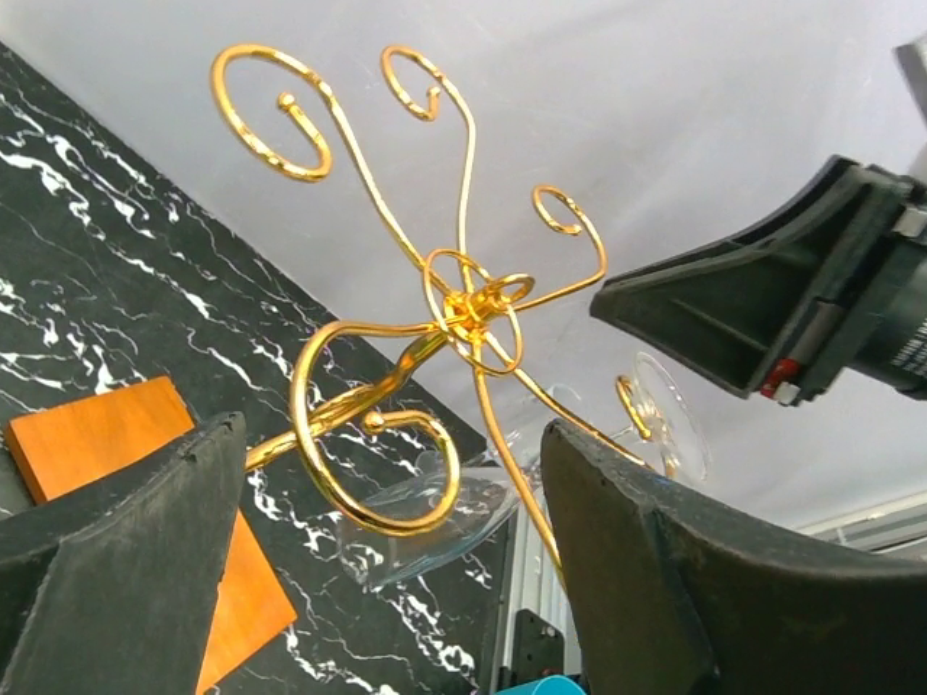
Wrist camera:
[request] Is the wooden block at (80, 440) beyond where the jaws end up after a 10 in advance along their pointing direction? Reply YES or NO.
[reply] NO
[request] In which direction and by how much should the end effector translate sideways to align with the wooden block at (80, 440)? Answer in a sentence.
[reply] The left/right gap between the gripper fingers and the wooden block at (80, 440) measures 214 mm to the left.
